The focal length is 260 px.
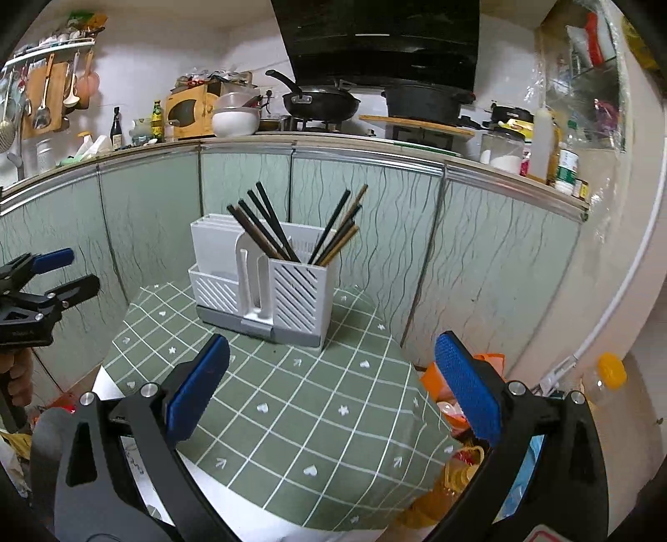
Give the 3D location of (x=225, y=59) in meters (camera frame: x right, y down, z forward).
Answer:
(-0.719, -1.411, 1.213)

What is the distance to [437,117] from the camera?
0.710 meters

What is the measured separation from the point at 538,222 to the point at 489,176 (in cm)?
18.7

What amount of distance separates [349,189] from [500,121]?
0.621 m

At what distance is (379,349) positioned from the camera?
0.428 metres

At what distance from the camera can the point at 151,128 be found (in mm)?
994

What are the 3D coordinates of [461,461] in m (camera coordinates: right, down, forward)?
(0.278, 0.416, 0.373)

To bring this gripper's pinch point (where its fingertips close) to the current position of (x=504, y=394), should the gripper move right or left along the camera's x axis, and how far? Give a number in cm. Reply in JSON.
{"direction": "right", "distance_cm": 5.7}

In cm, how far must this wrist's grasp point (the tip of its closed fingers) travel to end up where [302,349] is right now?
30.1

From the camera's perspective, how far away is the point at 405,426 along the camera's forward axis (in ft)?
0.928

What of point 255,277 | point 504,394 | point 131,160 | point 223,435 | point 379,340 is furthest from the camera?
point 131,160

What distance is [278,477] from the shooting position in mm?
218

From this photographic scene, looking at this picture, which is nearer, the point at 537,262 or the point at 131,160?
the point at 537,262

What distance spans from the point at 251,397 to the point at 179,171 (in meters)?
0.889

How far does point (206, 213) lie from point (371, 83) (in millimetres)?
983

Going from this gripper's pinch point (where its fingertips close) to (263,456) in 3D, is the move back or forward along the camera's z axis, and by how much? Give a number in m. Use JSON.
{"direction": "forward", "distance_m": 0.110}

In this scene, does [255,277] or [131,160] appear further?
[131,160]

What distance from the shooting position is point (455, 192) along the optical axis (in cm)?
57.8

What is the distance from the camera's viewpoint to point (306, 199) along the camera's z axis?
0.776m

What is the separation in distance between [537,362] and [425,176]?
2.132ft

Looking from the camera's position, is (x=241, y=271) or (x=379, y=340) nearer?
(x=241, y=271)

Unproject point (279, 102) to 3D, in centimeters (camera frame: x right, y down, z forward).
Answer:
(-29.9, -94.3, 124.2)

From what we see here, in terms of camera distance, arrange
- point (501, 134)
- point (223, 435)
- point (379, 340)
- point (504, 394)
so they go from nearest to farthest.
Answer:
1. point (504, 394)
2. point (223, 435)
3. point (379, 340)
4. point (501, 134)

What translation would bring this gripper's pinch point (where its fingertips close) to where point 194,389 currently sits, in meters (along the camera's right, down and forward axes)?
(-0.050, 0.007, -0.055)

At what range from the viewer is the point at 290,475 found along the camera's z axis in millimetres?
221

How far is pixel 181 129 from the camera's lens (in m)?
1.038

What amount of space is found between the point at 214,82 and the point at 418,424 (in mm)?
1456
